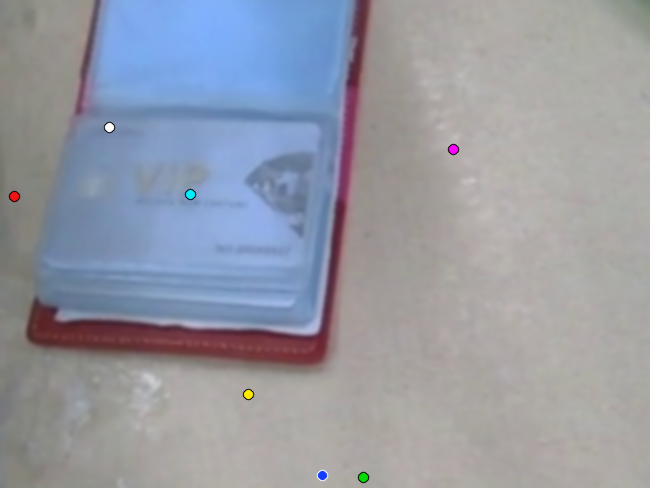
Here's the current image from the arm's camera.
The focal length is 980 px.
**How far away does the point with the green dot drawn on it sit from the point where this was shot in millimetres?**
307 mm

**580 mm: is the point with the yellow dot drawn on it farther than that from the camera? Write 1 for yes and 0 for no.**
0

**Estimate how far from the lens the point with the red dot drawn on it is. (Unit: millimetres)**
367 mm

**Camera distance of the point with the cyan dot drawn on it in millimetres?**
336 mm

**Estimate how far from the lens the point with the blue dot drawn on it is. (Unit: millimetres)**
310 mm

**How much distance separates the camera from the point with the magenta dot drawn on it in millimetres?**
339 mm

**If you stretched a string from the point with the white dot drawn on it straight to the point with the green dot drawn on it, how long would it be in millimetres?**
152 mm

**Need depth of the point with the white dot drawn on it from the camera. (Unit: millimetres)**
354 mm

